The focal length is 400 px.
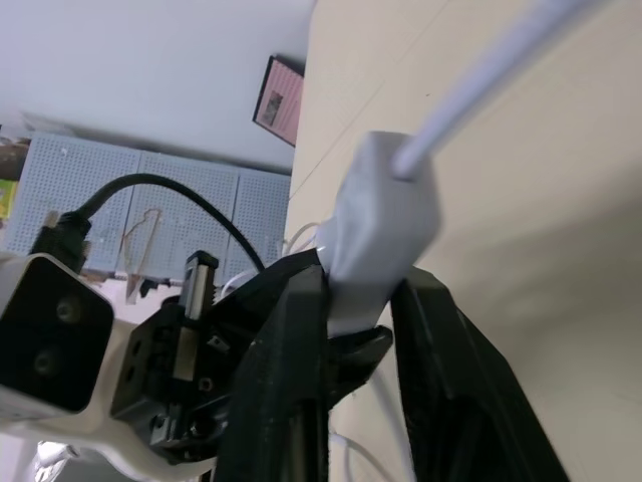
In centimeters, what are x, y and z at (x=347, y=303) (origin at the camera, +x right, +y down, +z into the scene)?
(0.7, 1.4, 8.8)

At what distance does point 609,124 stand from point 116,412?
20.1 centimetres

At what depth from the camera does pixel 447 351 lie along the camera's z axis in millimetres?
66

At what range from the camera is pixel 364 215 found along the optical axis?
0.07 metres

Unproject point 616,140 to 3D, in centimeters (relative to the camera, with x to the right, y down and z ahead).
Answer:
(10.4, -3.5, 13.5)

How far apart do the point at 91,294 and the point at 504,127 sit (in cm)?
19.6

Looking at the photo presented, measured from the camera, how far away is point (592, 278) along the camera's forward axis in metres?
0.13

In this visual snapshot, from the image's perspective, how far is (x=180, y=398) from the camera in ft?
0.43

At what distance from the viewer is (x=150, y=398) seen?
4.90 inches

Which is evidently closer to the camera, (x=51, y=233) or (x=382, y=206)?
(x=382, y=206)

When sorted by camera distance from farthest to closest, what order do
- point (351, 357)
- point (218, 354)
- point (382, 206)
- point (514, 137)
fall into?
point (514, 137) > point (218, 354) > point (351, 357) > point (382, 206)

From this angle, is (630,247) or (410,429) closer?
(410,429)

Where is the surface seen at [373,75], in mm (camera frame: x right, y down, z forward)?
(57, -161, 386)

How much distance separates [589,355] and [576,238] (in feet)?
0.14

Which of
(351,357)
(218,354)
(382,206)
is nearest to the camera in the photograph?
(382,206)

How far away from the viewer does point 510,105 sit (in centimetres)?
18.9

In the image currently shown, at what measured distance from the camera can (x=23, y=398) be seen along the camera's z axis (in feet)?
0.39

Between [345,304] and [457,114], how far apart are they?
4.5 centimetres

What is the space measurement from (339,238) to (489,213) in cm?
13.5

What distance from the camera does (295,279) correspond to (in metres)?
0.08

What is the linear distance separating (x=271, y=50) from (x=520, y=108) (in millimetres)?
852

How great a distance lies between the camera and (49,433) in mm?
134
